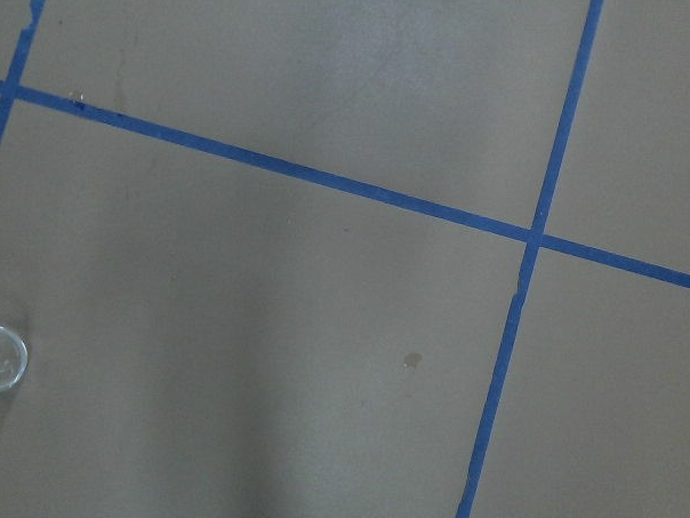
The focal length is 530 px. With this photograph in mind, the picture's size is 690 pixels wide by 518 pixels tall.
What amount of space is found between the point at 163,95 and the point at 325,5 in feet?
0.450

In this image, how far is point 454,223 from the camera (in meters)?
0.397

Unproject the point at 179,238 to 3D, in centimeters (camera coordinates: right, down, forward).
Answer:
(-12.0, -1.5, 38.4)

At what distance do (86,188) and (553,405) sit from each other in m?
0.381

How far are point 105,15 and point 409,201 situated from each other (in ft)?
0.858

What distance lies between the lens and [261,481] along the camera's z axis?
38.6 centimetres

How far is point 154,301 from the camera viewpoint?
382 mm

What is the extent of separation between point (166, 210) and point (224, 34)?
137 millimetres

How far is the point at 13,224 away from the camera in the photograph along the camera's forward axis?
376mm

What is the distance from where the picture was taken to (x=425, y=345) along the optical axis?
39.5 cm

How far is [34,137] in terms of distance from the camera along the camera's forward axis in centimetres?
37.8

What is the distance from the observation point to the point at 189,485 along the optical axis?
383 mm

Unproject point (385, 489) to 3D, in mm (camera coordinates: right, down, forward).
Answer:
(30, 170, 392)

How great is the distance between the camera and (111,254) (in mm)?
381

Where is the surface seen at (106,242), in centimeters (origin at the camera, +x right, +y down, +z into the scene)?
(-17.2, -1.2, 38.0)

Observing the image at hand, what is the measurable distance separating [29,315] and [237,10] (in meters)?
0.267

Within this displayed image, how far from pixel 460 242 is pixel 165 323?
225 mm

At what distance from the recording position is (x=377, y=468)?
39.2 centimetres
